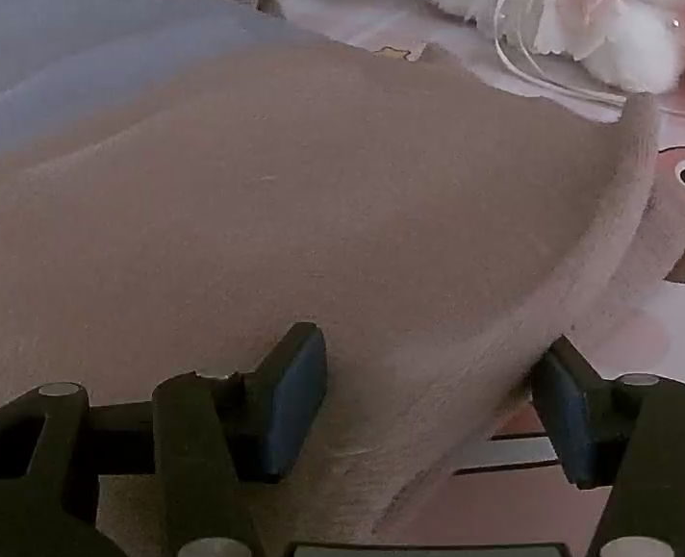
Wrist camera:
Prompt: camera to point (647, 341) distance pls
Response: 18.7 cm

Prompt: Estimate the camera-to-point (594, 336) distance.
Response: 18.5 cm

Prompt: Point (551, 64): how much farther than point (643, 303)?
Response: 11.8 cm

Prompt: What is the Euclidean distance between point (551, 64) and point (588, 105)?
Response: 3.7 cm

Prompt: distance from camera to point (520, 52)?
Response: 32.3 cm

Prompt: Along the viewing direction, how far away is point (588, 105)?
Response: 29.0 cm

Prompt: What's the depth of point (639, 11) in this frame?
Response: 27.2 cm

